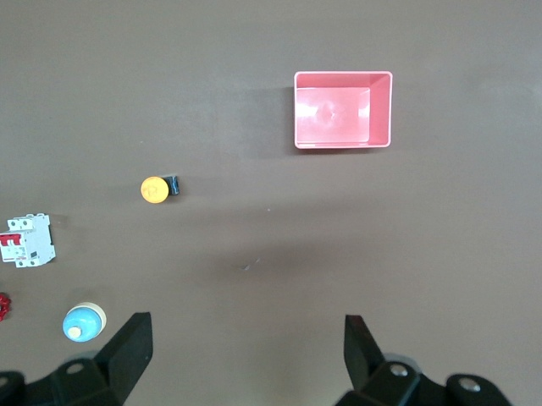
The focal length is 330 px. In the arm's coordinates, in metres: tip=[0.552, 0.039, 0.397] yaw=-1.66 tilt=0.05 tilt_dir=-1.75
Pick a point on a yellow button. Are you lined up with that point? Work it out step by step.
Yellow button: pixel (155, 190)
Where the gripper would land: (253, 211)
Error right in the picture ≈ -0.139 m
Error up in the picture ≈ 0.043 m
Picture right, in the arm's axes = (cos(yaw), sin(yaw)) = (cos(-1.66), sin(-1.66)) = (-0.089, -0.996)
Picture up, in the arm's axes = (-sin(yaw), cos(yaw)) = (0.996, -0.089)
Move = error right · picture right + error up · picture up = -0.139 · (-0.089, -0.996) + 0.043 · (0.996, -0.089) = (0.055, 0.135) m
Goal = tip + move = (0.552, 0.039) + (0.055, 0.135) = (0.607, 0.174) m
Distance to move = √(0.055² + 0.135²) = 0.146 m
Lined up (within 0.02 m)? 0.146 ≥ 0.02, so no
